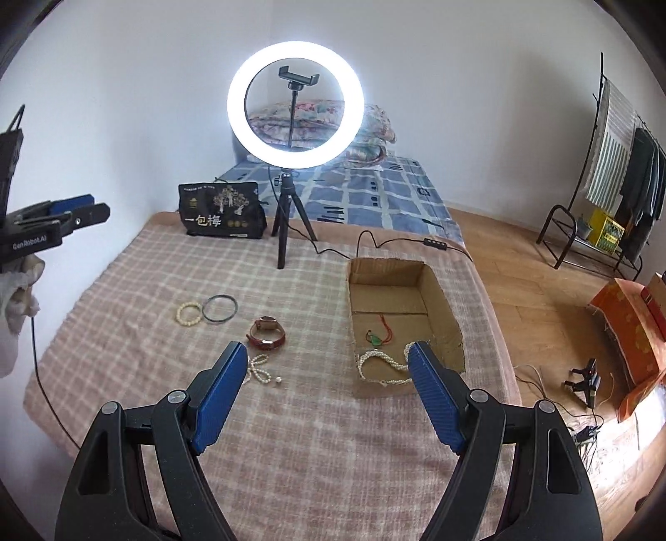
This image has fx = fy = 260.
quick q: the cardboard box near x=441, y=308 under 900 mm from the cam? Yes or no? yes
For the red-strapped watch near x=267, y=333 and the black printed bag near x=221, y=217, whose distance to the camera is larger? the black printed bag
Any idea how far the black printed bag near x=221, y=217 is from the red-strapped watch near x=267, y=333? 349 mm
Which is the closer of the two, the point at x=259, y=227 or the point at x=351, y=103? the point at x=351, y=103
